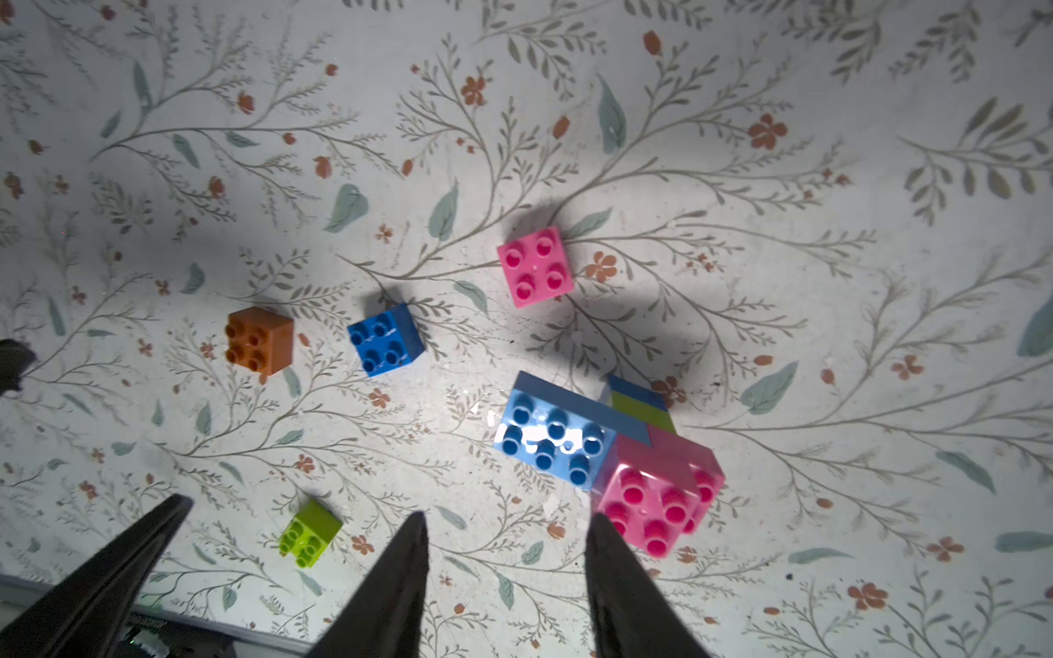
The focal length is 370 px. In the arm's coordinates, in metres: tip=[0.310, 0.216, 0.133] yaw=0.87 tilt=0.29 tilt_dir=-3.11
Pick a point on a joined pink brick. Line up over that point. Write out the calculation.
Joined pink brick: pixel (656, 500)
Where the gripper would land: (545, 406)
Gap right in the picture ≈ 0.046 m
Gap up in the picture ≈ -0.023 m
Picture right, in the arm's axes = (cos(yaw), sin(yaw)) = (cos(0.87), sin(0.87)) = (0.645, 0.764)
Picture up, in the arm's axes = (-sin(yaw), cos(yaw)) = (-0.764, 0.645)
Move = gap right · picture right + gap up · picture up = 0.046 · (0.645, 0.764) + (-0.023) · (-0.764, 0.645) = (0.047, 0.020) m
Target = tip + move = (0.310, 0.216) + (0.047, 0.020) = (0.357, 0.236) m
Distance to move = √(0.047² + 0.020²) = 0.051 m
Lined up before the move (within 0.02 m)? 0.051 ≥ 0.02, so no
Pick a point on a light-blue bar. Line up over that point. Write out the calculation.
Light-blue bar: pixel (550, 440)
Where the gripper would land: (545, 406)
Gap right in the picture ≈ 0.003 m
Gap up in the picture ≈ -0.014 m
Picture right, in the arm's axes = (cos(yaw), sin(yaw)) = (cos(0.87), sin(0.87)) = (0.645, 0.764)
Picture up, in the arm's axes = (-sin(yaw), cos(yaw)) = (-0.764, 0.645)
Move = gap right · picture right + gap up · picture up = 0.003 · (0.645, 0.764) + (-0.014) · (-0.764, 0.645) = (0.013, -0.007) m
Target = tip + move = (0.310, 0.216) + (0.013, -0.007) = (0.323, 0.209) m
Distance to move = √(0.013² + (-0.007)²) = 0.015 m
Lined up before the move (within 0.02 m)? 0.015 < 0.02, so yes
